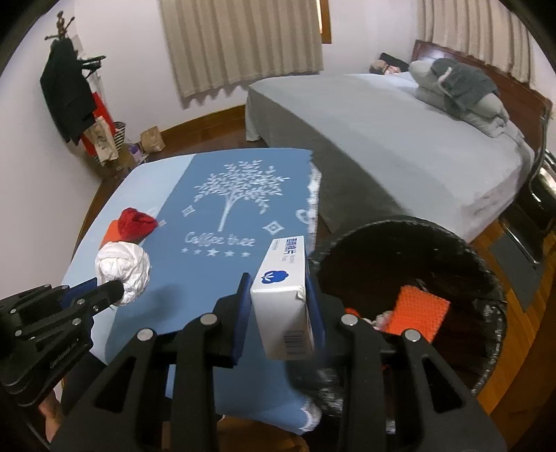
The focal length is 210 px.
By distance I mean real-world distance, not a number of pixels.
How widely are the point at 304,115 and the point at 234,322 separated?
38.07 inches

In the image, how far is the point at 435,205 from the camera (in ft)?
1.39

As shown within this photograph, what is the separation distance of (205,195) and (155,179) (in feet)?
0.71

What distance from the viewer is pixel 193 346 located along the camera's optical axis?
0.201 feet

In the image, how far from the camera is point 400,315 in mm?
303

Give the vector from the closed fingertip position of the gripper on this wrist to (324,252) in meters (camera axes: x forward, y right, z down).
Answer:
(0.167, 0.063, -0.003)

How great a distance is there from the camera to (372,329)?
69mm

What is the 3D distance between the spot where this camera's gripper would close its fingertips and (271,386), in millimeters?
170

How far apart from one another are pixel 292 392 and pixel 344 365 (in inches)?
7.81

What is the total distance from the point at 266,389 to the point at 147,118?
2.41 m

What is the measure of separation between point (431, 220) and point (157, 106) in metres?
2.35

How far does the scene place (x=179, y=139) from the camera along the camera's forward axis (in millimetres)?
1987

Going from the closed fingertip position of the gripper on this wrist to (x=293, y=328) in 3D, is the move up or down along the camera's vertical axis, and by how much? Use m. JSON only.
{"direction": "down", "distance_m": 0.018}

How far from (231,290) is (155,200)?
324mm

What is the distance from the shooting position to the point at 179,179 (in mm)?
496

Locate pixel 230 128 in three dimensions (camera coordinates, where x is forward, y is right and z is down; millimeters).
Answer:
(2007, -505, -1034)

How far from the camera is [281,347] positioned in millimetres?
111

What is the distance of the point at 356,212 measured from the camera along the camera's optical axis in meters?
0.69

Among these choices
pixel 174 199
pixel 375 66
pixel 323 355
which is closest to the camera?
pixel 323 355

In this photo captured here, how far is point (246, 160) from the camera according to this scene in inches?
20.07

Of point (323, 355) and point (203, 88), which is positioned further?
point (203, 88)

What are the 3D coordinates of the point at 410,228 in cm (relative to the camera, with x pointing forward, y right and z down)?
(31.8, 22.4, 0.1)

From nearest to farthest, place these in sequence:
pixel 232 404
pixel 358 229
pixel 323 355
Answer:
pixel 323 355
pixel 232 404
pixel 358 229

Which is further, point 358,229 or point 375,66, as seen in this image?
point 375,66

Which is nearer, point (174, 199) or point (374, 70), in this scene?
point (174, 199)

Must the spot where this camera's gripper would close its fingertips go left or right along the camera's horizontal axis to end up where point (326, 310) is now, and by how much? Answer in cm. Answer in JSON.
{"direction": "right", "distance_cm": 1.9}

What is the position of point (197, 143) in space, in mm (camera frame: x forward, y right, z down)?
(1875, -810, -833)
